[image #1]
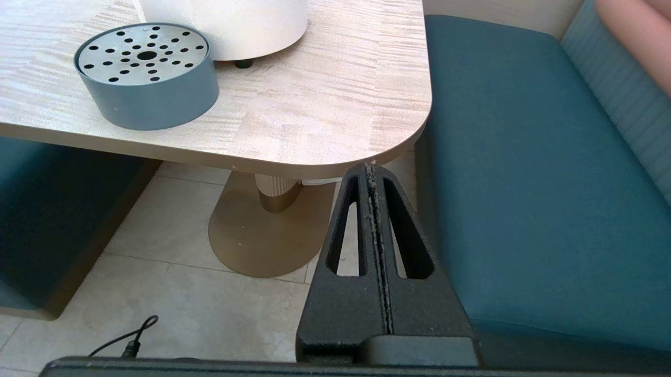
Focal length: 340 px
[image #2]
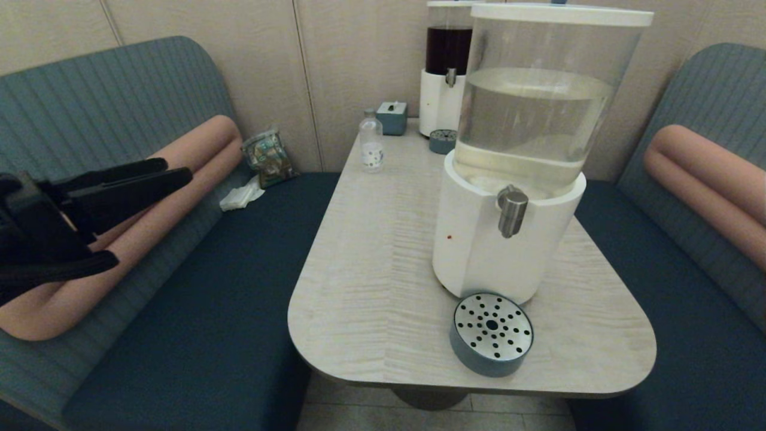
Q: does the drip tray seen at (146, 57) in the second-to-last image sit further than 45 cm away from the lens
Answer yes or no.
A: no
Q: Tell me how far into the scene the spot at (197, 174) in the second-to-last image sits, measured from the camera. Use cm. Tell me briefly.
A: I'd say 128.5 cm.
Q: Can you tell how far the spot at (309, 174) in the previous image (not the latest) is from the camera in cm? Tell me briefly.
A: Approximately 32.7 cm.
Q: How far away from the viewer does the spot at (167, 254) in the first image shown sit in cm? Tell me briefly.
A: Estimated at 106.9 cm.
